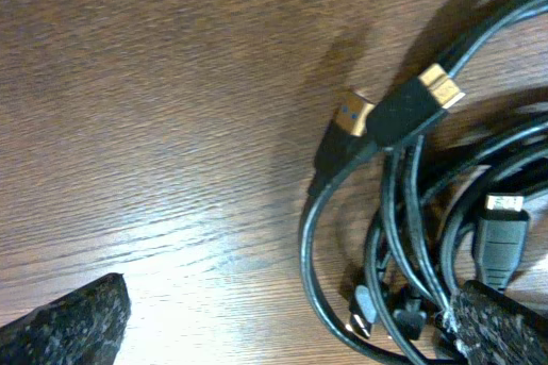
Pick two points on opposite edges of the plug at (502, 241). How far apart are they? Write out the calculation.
Real size: about 1.6 cm
Opposite edges: (474, 235), (523, 246)
Apparent size = sqrt((523 - 474)^2 + (246 - 235)^2) = 50 px
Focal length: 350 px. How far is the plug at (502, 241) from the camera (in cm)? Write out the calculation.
Distance = focal length * real size / apparent size = 350 * 1.6 / 50 = 11.2 cm
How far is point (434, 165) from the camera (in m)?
0.132
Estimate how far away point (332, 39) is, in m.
0.119
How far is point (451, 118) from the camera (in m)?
0.126
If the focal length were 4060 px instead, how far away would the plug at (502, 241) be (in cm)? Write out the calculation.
Distance = focal length * real size / apparent size = 4060 * 1.6 / 50 = 129.9 cm
